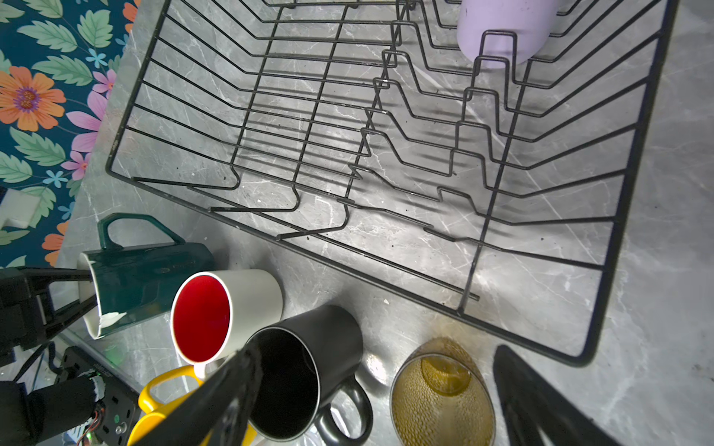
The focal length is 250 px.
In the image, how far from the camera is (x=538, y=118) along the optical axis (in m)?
0.254

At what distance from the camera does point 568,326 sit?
226 millimetres

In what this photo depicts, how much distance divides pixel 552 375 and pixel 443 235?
5.92 inches

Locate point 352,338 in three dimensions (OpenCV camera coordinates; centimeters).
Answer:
(-2.2, 12.1, 26.0)

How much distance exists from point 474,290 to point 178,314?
0.312m

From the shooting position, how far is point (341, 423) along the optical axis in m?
0.275

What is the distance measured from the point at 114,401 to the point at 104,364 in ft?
0.215

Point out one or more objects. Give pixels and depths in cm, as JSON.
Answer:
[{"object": "dark green mug", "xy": [147, 278], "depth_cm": 27.1}]

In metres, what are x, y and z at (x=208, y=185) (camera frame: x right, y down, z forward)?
(-0.259, -0.043, 0.389)

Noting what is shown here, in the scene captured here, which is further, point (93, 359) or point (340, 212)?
point (93, 359)

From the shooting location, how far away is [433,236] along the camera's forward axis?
0.893 ft

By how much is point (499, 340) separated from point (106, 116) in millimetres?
774

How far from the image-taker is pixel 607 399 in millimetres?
211

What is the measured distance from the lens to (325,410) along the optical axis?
0.663 feet

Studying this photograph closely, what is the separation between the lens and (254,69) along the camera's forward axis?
38.7cm

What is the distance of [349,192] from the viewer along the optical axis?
309 millimetres

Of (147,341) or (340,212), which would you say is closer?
(340,212)

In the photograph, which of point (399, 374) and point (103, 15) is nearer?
point (399, 374)
